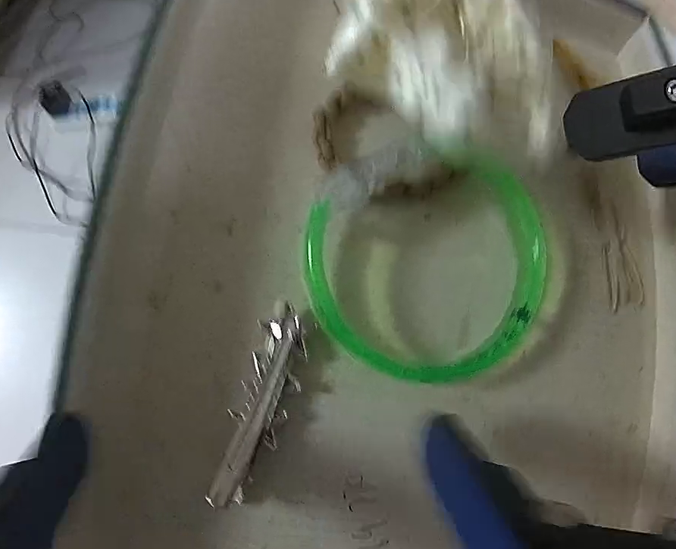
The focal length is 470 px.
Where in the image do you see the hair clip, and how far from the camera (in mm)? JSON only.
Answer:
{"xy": [262, 406], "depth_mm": 133}

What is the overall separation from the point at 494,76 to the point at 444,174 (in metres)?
0.040

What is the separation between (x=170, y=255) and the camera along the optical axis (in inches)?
5.74

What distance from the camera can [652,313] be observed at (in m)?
0.158

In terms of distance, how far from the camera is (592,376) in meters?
0.149

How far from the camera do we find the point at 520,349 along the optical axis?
14.8 cm

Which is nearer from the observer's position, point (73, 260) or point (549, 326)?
point (549, 326)

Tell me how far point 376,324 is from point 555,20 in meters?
0.169

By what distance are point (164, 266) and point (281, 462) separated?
0.238 feet

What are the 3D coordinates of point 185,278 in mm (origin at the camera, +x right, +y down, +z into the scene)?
(-49, 1, 144)

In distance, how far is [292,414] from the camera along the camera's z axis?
0.447 feet

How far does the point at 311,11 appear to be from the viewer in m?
0.173

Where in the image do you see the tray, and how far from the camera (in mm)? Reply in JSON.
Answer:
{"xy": [129, 198], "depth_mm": 135}

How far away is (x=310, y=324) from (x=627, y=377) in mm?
123

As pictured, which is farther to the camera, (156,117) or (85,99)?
(85,99)

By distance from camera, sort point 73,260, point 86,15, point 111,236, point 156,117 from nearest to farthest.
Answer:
point 111,236 < point 156,117 < point 73,260 < point 86,15

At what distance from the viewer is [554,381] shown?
14.7 centimetres

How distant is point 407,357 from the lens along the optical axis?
0.469 ft

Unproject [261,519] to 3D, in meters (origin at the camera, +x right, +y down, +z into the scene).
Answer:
(-0.021, 0.075, 0.128)
